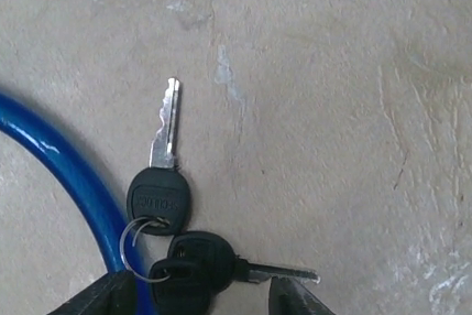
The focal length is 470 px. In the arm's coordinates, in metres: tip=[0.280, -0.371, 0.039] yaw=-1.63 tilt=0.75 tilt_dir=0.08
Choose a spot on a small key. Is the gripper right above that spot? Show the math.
Small key: at (197, 247)
Where the gripper would land: (208, 274)
Error right in the image ~ -0.004 m
Error up in the image ~ 0.009 m
Image right, in the arm's axes = (cos(yaw), sin(yaw)) = (cos(-1.63), sin(-1.63)) = (-0.059, -0.998)
Image up, in the arm's axes = (-sin(yaw), cos(yaw)) = (0.998, -0.059)
Move = error right * image right + error up * image up = -0.004 * (-0.059, -0.998) + 0.009 * (0.998, -0.059) = (0.009, 0.003) m
New position = tip + move = (0.280, -0.371) + (0.009, 0.003) = (0.289, -0.368) m
Distance to move = sqrt(0.009**2 + 0.003**2) = 0.009 m
Lined up (within 0.02 m)? 0.009 < 0.02, so yes
